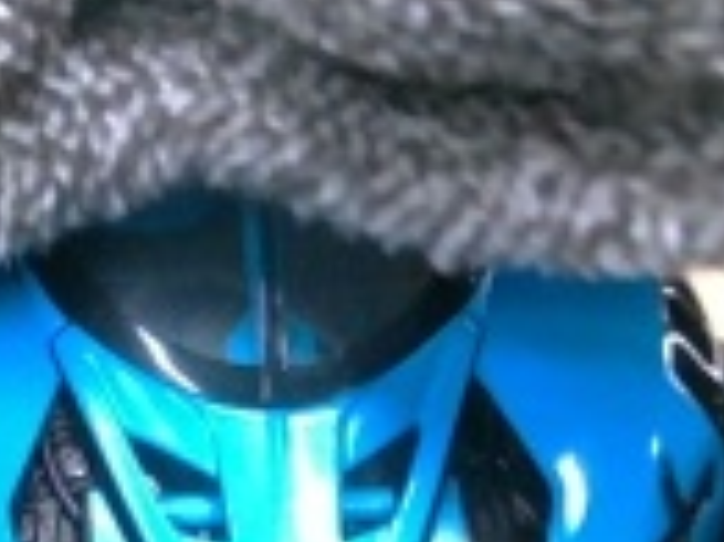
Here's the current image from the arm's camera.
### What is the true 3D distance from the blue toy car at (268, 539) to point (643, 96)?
Point (643, 96) lies at a distance from the blue toy car at (268, 539) of about 3.4 cm.

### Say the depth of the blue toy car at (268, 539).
From the viewpoint of this photo, the blue toy car at (268, 539) is 7.3 cm away.

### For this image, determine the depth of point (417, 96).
Point (417, 96) has a depth from the camera of 7.7 cm.

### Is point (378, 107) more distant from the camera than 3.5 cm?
Yes.

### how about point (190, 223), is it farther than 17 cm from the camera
No.

